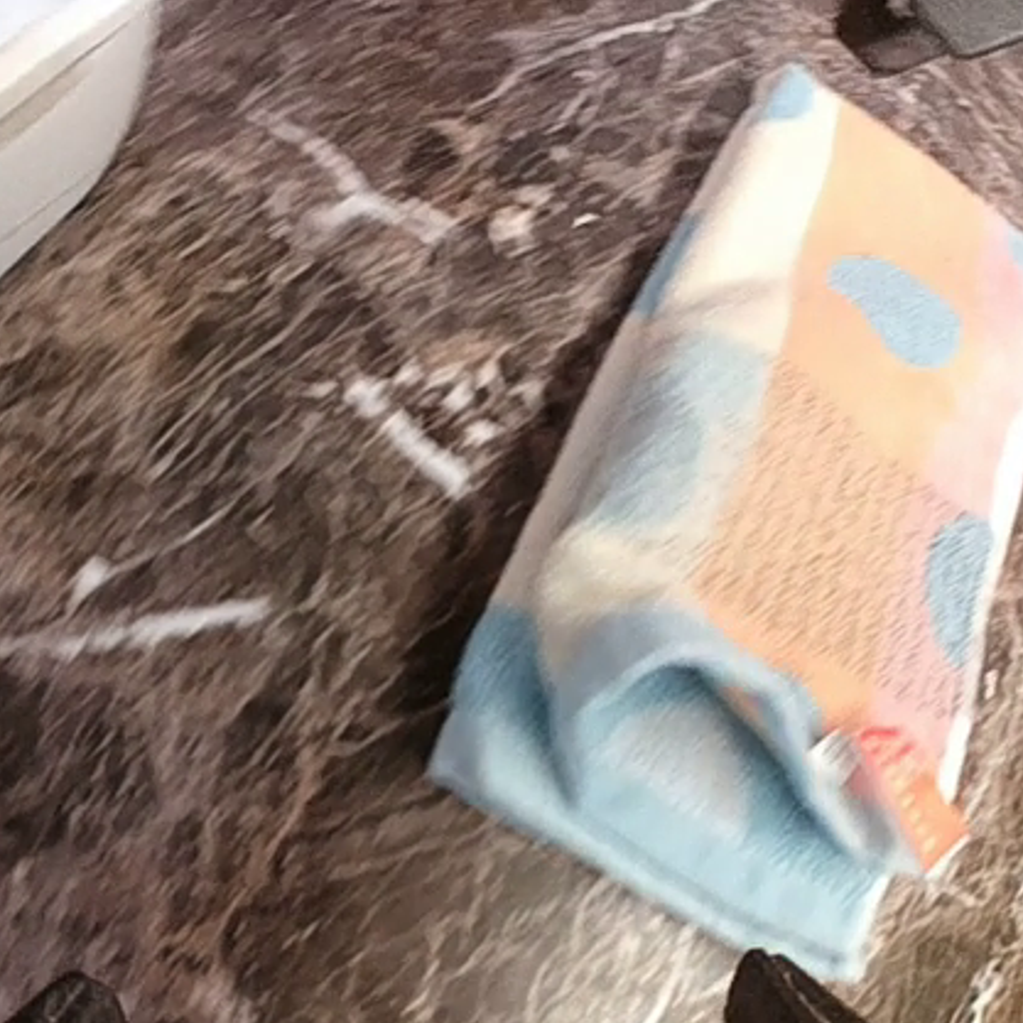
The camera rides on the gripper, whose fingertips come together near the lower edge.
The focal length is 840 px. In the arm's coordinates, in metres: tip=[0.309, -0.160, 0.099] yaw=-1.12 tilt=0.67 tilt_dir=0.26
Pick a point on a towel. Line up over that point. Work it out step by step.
Towel: pixel (720, 668)
Going straight down, the gripper lands at: (367, 910)
Offset right in the picture: about 0.060 m
Offset up in the picture: about 0.048 m
Picture right, in the arm's axes = (cos(yaw), sin(yaw)) = (cos(-1.12), sin(-1.12)) = (0.436, -0.900)
Picture up, in the arm's axes = (-sin(yaw), cos(yaw)) = (0.900, 0.436)
Move = offset right * picture right + offset up * picture up = 0.060 * (0.436, -0.900) + 0.048 * (0.900, 0.436) = (0.069, -0.033) m
Target = tip + move = (0.309, -0.160) + (0.069, -0.033) = (0.378, -0.193) m
Distance to move = sqrt(0.069^2 + (-0.033)^2) = 0.076 m
Lined up to begin with (within 0.02 m)? 0.076 >= 0.02, so no
